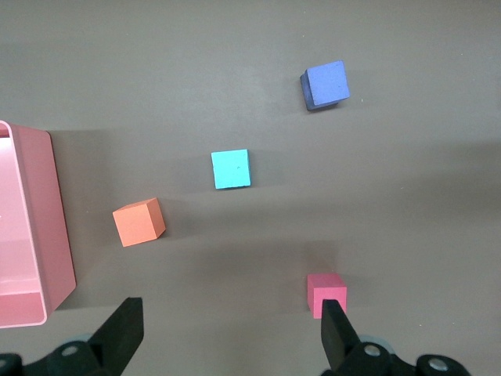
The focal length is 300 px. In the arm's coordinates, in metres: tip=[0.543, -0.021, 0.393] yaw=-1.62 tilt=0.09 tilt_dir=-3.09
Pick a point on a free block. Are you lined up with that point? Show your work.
Free block: at (324, 286)
Going straight down, the gripper lands at: (245, 187)
Gap right in the picture ≈ 0.137 m
Gap up in the picture ≈ -0.171 m
Picture right, in the arm's axes = (cos(yaw), sin(yaw)) = (cos(-1.62), sin(-1.62)) = (-0.049, -0.999)
Picture up, in the arm's axes = (-sin(yaw), cos(yaw)) = (0.999, -0.049)
Move = gap right · picture right + gap up · picture up = 0.137 · (-0.049, -0.999) + (-0.171) · (0.999, -0.049) = (-0.178, -0.128) m
Goal = tip + move = (0.543, -0.021) + (-0.178, -0.128) = (0.365, -0.149) m
Length of the move = √((-0.178)² + (-0.128)²) = 0.219 m
Lined up (within 0.02 m)? 0.219 ≥ 0.02, so no
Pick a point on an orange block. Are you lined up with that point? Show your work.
Orange block: at (139, 222)
Going straight down, the gripper lands at: (245, 187)
Gap right in the picture ≈ -0.176 m
Gap up in the picture ≈ -0.046 m
Picture right, in the arm's axes = (cos(yaw), sin(yaw)) = (cos(-1.62), sin(-1.62)) = (-0.049, -0.999)
Picture up, in the arm's axes = (-sin(yaw), cos(yaw)) = (0.999, -0.049)
Move = gap right · picture right + gap up · picture up = -0.176 · (-0.049, -0.999) + (-0.046) · (0.999, -0.049) = (-0.037, 0.178) m
Goal = tip + move = (0.543, -0.021) + (-0.037, 0.178) = (0.506, 0.157) m
Length of the move = √((-0.037)² + 0.178²) = 0.182 m
Lined up (within 0.02 m)? 0.182 ≥ 0.02, so no
